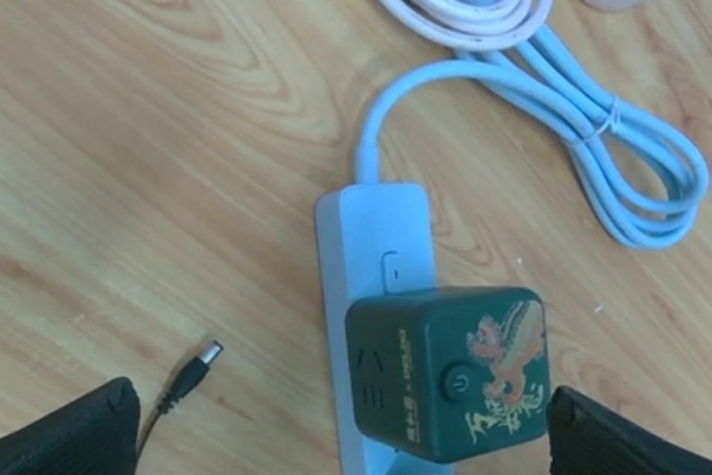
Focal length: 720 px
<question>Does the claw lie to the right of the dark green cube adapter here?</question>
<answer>No.</answer>
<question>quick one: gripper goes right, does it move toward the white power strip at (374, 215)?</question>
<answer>Yes.</answer>
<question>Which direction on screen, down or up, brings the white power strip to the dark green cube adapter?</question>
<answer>Down.</answer>
